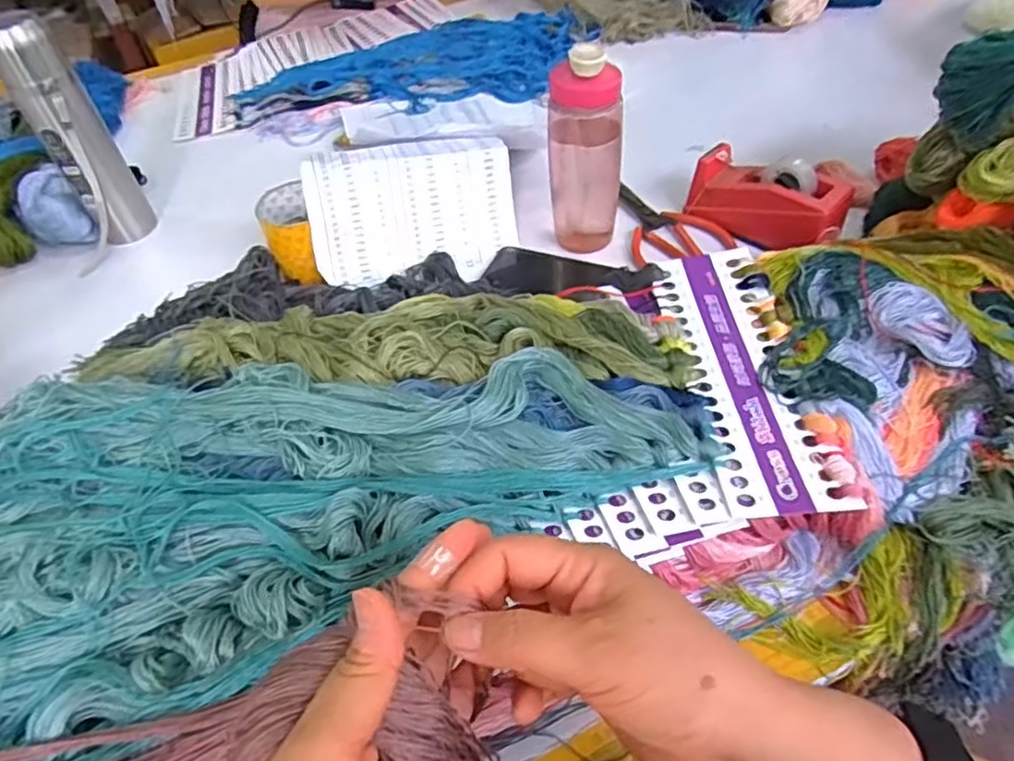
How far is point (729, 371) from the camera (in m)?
0.482
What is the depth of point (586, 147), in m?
0.601
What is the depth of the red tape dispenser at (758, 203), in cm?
66.8
